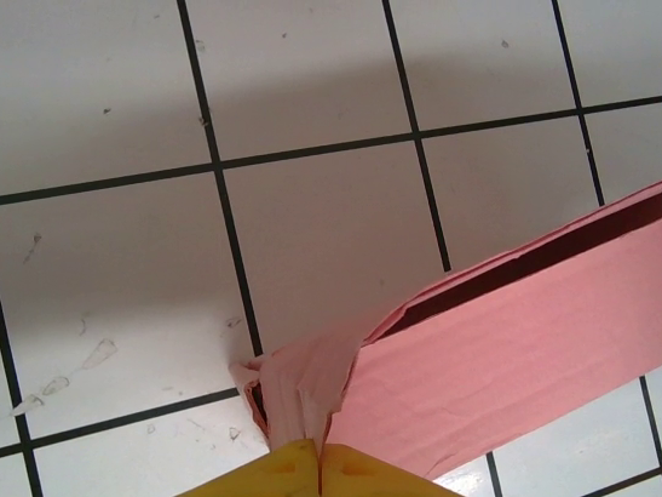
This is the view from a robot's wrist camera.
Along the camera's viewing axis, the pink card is 11 centimetres out.
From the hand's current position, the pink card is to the right.
